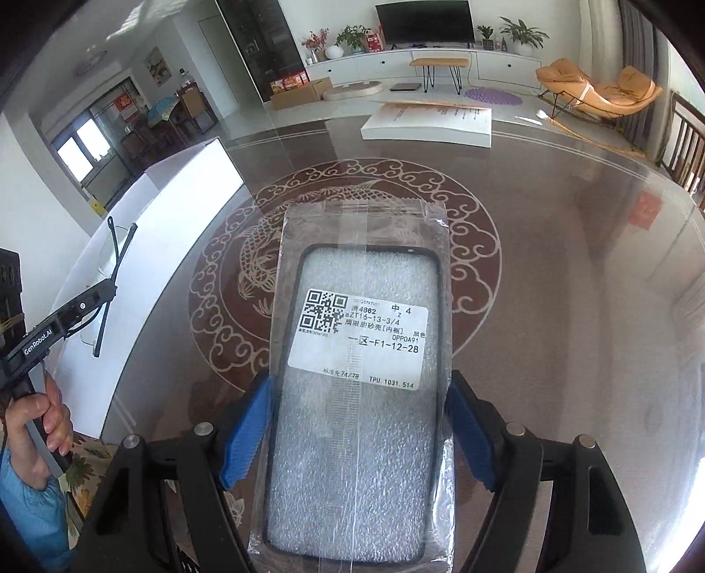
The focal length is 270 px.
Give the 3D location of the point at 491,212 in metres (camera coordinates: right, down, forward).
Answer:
(0.139, -0.093, 0.245)

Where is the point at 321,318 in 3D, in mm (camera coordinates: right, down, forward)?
(-16, 8, 126)

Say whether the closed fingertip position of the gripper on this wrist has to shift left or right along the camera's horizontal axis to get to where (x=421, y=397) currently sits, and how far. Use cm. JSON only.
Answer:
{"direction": "right", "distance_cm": 2.6}

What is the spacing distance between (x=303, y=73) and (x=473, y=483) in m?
3.391

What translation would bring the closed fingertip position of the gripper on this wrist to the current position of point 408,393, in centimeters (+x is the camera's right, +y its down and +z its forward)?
(2.1, 0.1, -2.1)

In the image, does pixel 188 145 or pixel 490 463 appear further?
pixel 188 145

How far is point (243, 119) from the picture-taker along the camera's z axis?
2780 mm

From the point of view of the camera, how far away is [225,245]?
0.324 meters

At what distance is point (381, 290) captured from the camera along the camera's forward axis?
131 mm

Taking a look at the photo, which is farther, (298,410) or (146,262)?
(146,262)

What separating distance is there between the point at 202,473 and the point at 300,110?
2.991m

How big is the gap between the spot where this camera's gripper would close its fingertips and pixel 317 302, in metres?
0.041

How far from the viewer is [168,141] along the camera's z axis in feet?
9.849

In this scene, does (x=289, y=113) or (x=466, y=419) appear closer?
(x=466, y=419)

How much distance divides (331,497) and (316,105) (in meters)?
2.958

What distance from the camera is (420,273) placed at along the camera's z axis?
134 mm

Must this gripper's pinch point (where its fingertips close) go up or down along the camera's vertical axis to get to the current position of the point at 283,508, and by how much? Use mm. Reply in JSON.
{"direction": "down", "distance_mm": 50}

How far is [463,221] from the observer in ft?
0.812

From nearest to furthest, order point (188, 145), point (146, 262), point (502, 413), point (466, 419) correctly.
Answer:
point (466, 419) → point (502, 413) → point (146, 262) → point (188, 145)

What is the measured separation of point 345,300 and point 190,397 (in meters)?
0.204

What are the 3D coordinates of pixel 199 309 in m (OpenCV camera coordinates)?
(-0.181, 0.008, 0.276)

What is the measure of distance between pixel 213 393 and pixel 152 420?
0.338 ft

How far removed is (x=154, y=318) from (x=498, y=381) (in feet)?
1.302

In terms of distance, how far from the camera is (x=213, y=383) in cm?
22.0

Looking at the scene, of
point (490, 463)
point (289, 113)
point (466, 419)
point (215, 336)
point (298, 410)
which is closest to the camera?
point (490, 463)

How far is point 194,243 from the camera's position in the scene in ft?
1.163

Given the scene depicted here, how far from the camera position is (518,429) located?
0.216ft
